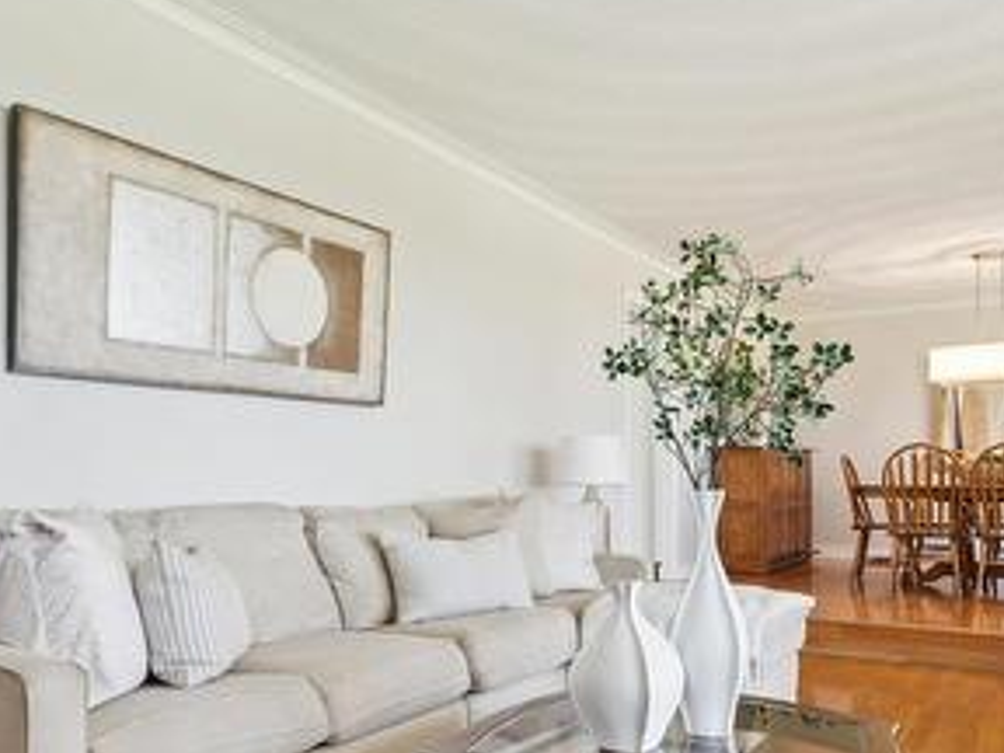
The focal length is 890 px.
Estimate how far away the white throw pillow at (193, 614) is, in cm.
217.4
